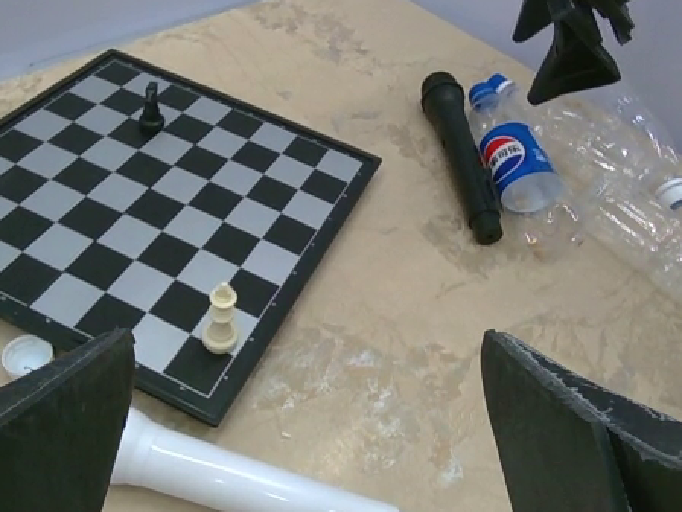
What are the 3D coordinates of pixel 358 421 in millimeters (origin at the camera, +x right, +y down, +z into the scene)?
(12, 116, 419)

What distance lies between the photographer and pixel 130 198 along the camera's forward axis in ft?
1.598

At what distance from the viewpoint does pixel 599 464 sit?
8.3 centimetres

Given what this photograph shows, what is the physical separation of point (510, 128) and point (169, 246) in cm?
35.6

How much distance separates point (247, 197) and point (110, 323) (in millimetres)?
164

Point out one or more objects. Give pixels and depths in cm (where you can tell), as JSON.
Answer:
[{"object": "clear bottles", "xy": [634, 220]}, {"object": "white microphone", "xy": [268, 486], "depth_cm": 34.5}]

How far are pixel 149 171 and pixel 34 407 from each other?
1.449 feet

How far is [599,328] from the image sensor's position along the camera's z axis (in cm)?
52.0

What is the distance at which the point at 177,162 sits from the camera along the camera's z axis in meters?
0.528

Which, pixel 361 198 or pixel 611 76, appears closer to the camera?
pixel 611 76

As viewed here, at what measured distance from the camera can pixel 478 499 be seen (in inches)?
15.67

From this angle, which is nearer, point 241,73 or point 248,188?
point 248,188

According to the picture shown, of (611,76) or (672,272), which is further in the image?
(672,272)

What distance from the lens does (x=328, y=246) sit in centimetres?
49.7

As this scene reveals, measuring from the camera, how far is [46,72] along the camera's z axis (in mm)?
613

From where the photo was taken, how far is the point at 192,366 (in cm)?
40.0

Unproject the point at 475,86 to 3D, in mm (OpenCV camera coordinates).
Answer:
(156, -197, 684)

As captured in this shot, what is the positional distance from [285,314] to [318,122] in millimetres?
273
